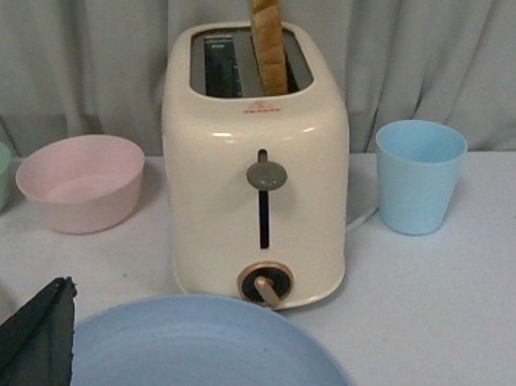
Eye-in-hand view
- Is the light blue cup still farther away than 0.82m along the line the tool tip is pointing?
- No
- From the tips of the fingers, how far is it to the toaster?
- 0.252m
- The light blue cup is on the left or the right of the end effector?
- Right
